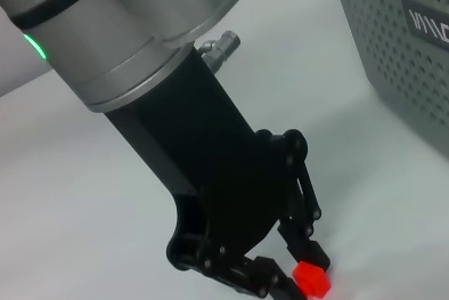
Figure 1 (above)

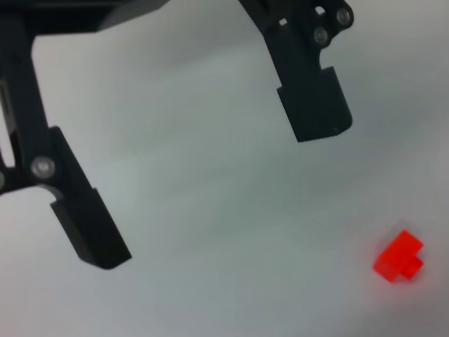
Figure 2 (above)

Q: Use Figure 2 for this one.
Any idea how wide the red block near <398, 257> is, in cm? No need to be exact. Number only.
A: 2
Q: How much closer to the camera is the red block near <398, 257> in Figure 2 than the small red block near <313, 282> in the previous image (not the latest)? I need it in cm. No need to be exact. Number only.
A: 17
